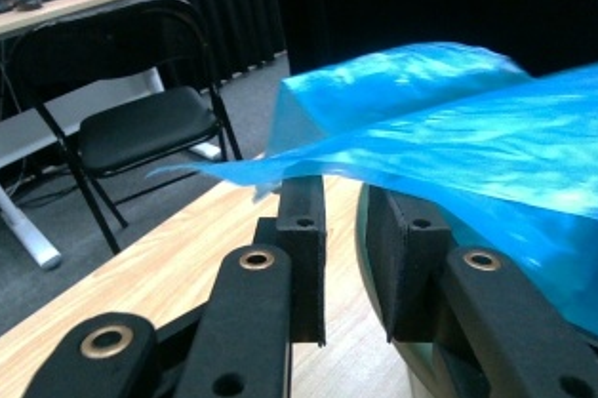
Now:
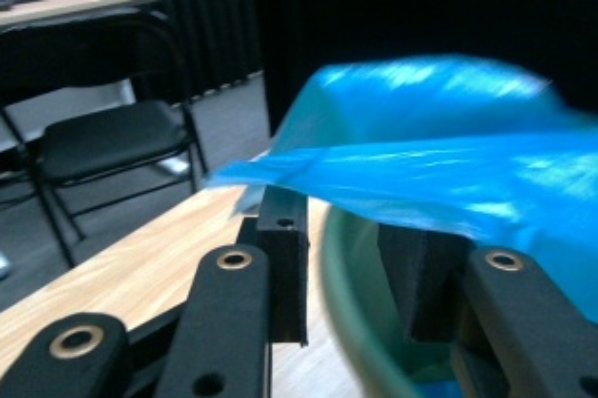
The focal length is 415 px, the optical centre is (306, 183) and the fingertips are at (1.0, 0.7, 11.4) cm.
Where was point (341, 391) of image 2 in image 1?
[385, 367]
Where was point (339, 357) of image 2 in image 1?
[381, 332]
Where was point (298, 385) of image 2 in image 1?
[340, 362]
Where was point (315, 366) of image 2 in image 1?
[357, 342]
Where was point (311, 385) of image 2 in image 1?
[354, 361]
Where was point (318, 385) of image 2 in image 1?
[361, 361]
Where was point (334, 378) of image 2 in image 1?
[376, 353]
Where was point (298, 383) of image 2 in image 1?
[340, 360]
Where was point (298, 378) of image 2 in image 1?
[340, 354]
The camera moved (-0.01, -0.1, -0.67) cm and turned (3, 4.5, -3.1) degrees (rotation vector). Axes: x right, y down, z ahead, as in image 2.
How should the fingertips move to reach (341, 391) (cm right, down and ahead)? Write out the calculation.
Same point in image 1: (385, 367)
Lens distortion: small
With the camera's turn undone = (385, 367) rotated by (-3, -4.5, 3.1) degrees = (342, 395)
Parallax in y = 395 − 391 = 4 px, too small to triangulate
Estimated depth ≈ 31.8 cm
Right of the camera ≈ 2.7 cm
Down from the camera ≈ 16.1 cm
From the fingertips = (right, down, depth) − fingertips = (2.7, 16.1, 31.8) − (1.0, 0.7, 11.4) = (1.7, 15.4, 20.4) cm
Is that point where the fingertips would close? no
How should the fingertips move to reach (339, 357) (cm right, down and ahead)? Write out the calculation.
Same point in image 1: (381, 332)
Lens distortion: small
With the camera's turn undone = (381, 332) rotated by (-3, -4.5, 3.1) degrees = (340, 358)
Parallax in x = 340 − 339 = 1 px, too small to triangulate
Estimated depth ≈ 34.3 cm
Right of the camera = (x − centre x) × depth / focal length = (339 − 306) × 34.3 / 415 = 2.7 cm
Down from the camera = (y − centre y) × depth / focal length = (357 − 183) × 34.3 / 415 = 14.4 cm
From the fingertips = (right, down, depth) − fingertips = (2.7, 14.4, 34.3) − (1.0, 0.7, 11.4) = (1.7, 13.7, 22.9) cm
Is that point where the fingertips would close? no
